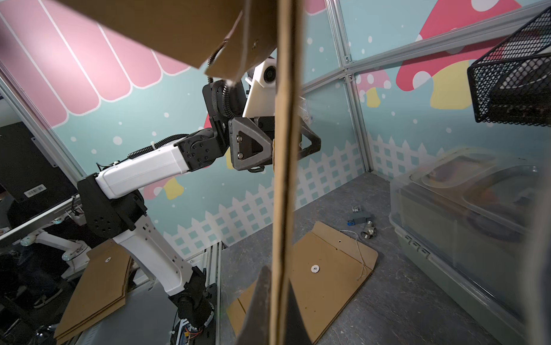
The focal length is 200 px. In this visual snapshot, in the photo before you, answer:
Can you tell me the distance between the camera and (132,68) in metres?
0.615

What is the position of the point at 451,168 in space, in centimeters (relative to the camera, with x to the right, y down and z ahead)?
(34.5, -0.8, 39.6)

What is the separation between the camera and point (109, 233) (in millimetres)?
398

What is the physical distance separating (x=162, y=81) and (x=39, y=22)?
1.051 feet

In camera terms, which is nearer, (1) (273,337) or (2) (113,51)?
(1) (273,337)

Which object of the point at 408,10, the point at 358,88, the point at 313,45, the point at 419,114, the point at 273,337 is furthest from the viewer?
the point at 358,88

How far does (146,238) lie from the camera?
44.1 centimetres

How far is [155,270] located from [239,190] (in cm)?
40.7

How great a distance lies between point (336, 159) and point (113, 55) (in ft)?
2.840

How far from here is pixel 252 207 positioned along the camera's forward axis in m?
0.856

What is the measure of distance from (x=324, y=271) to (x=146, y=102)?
737 mm

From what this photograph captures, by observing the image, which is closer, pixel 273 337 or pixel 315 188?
pixel 273 337

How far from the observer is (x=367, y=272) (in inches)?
19.77

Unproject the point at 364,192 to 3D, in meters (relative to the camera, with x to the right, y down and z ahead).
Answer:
(0.348, 0.071, 0.784)

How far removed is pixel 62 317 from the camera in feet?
2.470

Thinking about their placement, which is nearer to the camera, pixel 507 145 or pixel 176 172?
pixel 176 172

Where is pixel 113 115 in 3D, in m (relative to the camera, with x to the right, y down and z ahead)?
(-0.526, -0.174, 0.638)

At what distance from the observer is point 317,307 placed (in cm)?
48.5

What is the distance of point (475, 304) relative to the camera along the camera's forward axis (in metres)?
0.333

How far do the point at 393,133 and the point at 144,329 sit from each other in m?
1.020

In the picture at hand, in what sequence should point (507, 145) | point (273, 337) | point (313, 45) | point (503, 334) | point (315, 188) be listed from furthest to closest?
point (315, 188), point (313, 45), point (507, 145), point (503, 334), point (273, 337)

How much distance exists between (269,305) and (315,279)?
53.5 centimetres

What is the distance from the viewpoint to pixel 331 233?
0.647 meters
